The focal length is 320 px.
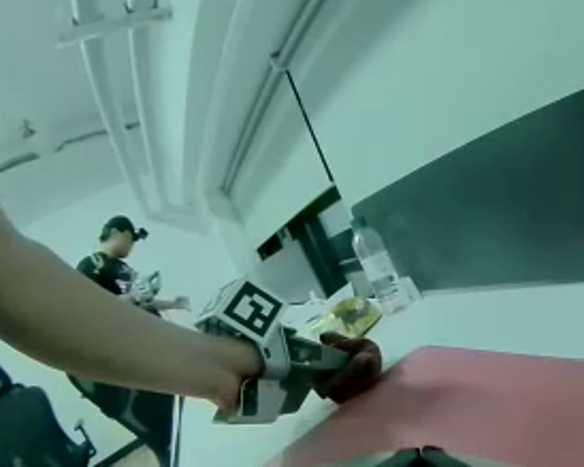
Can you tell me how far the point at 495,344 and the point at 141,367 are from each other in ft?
1.273

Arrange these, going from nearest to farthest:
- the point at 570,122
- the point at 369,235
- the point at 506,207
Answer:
the point at 570,122 → the point at 506,207 → the point at 369,235

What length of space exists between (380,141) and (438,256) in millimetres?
583

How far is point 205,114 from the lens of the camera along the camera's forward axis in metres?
2.065

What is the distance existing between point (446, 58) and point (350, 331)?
0.689 metres

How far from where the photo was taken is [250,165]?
7.367 feet

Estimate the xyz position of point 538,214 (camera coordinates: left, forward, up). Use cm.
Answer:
(-32.5, 35.3, 3.8)

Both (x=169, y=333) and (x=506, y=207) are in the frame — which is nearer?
(x=169, y=333)

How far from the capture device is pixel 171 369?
1.010ft

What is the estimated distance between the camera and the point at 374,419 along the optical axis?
12.49 inches

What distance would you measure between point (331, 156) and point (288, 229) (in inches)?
34.80

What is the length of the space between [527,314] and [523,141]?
237mm

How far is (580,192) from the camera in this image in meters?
0.288

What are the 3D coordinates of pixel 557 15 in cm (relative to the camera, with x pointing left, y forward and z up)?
(-45.1, 43.1, 45.3)

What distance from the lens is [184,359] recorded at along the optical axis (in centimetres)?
31.5

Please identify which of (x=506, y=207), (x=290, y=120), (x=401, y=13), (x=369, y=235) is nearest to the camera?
(x=506, y=207)

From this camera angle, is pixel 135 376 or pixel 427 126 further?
pixel 427 126

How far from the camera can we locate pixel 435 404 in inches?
11.00

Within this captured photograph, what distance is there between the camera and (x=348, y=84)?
1089 mm

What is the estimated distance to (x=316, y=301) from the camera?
121.0cm

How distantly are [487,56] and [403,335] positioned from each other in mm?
639

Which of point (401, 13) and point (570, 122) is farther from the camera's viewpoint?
point (401, 13)

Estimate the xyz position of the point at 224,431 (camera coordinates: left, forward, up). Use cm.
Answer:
(13.5, 51.6, -32.6)
